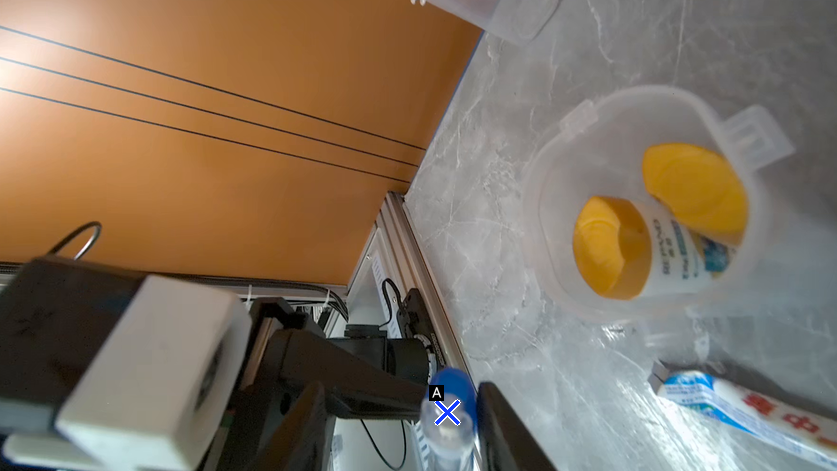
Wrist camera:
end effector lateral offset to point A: Right by 1.2 cm.
